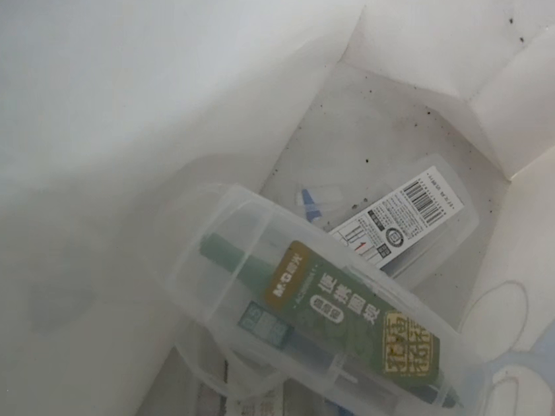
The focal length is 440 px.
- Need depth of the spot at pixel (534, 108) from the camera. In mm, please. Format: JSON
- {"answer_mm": 161}
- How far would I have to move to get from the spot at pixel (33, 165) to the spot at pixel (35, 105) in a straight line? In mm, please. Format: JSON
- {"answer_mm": 14}
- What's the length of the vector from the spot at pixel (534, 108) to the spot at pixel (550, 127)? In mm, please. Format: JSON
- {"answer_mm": 13}
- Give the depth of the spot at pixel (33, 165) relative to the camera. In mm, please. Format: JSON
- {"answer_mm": 107}
